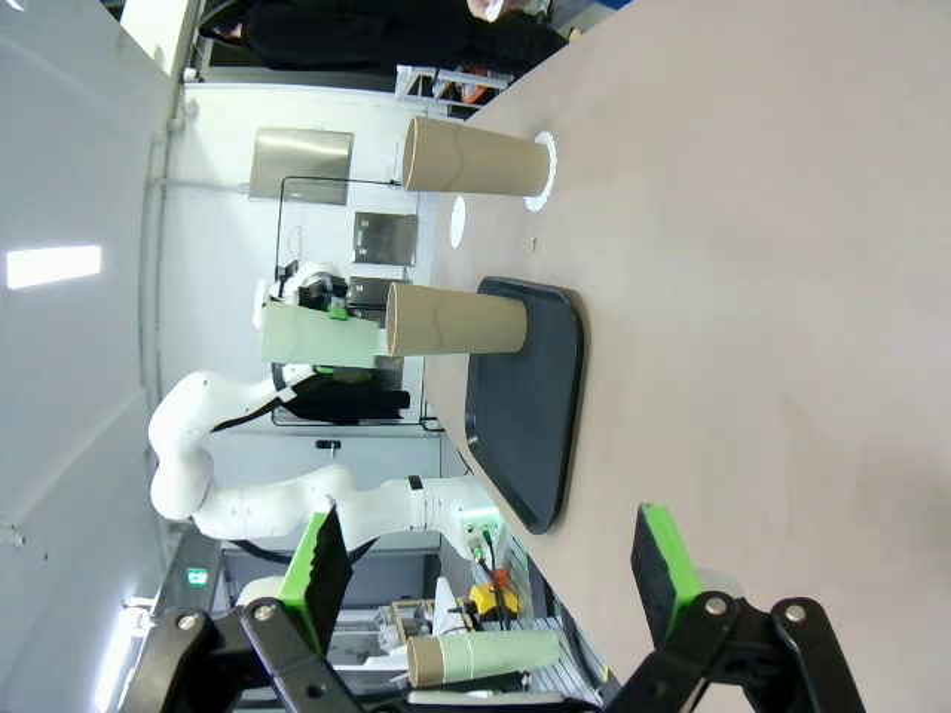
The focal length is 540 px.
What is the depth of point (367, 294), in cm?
427.6
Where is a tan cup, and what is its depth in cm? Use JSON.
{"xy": [450, 156], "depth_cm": 53.4}
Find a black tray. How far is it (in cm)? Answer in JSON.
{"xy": [523, 392], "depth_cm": 63.0}
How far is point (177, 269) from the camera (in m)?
3.73
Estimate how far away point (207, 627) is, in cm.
9.0
